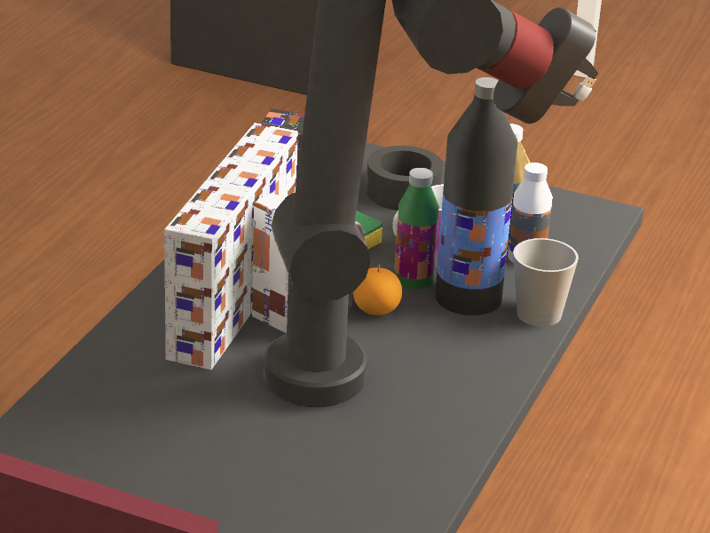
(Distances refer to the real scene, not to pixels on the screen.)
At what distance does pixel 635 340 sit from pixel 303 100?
1164mm

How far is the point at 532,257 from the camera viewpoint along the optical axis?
93.40 inches

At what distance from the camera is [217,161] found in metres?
3.999

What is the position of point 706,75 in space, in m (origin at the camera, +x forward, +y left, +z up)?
(4.486, -0.861, 0.466)

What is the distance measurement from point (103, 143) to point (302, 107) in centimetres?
48.6

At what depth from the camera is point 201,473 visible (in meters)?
2.065

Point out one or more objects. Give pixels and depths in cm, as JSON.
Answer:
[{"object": "plug", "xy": [584, 88], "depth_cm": 210.5}]

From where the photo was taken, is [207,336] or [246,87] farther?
[246,87]

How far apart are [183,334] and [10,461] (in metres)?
0.872

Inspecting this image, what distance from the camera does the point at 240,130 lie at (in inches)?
162.62

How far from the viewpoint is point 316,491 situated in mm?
2045

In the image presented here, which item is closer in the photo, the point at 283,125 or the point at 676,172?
the point at 283,125

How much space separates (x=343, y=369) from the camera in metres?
2.191

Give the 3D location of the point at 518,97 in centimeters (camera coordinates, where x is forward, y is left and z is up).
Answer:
(205.0, -18.3, 18.9)

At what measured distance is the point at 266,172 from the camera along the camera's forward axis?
7.526 feet

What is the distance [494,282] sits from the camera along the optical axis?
2.357 m

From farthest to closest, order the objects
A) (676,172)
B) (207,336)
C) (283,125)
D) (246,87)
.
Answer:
(246,87), (676,172), (283,125), (207,336)

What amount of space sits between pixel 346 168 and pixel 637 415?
1.365 m
